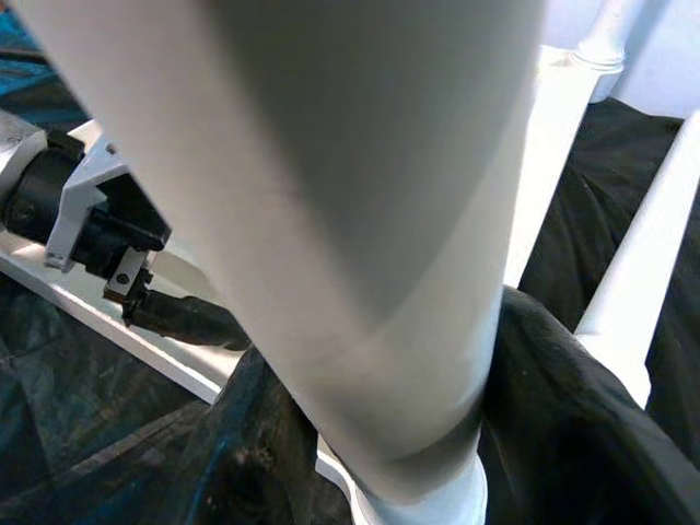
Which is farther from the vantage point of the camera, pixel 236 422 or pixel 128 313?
pixel 128 313

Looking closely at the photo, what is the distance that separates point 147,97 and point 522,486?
68mm

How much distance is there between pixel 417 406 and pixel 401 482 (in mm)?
22

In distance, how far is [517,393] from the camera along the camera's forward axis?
0.208ft

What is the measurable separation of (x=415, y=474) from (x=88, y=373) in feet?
0.78

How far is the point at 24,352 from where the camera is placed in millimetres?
246

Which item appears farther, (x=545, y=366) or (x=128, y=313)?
(x=128, y=313)

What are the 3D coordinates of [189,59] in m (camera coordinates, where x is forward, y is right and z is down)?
(0.041, -0.015, -0.018)

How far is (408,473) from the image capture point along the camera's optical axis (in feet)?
0.24

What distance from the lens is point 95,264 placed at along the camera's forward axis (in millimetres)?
194

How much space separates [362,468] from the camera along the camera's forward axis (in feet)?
0.23

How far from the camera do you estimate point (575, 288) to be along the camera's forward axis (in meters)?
0.29

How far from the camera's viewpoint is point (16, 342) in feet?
0.81

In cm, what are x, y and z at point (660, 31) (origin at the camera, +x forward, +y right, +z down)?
(46.4, 32.5, -23.6)

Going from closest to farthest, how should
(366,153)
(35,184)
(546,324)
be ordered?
1. (366,153)
2. (546,324)
3. (35,184)

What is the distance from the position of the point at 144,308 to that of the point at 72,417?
7.4 centimetres

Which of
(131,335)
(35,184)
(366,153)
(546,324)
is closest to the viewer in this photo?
(366,153)

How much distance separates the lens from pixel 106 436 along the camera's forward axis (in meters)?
0.23

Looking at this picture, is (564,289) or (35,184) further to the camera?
(564,289)

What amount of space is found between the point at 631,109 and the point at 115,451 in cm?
57.2

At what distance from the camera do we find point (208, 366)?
0.826 ft

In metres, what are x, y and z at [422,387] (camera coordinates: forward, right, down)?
(0.059, 0.010, 0.018)

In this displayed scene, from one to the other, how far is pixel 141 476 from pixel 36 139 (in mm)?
165
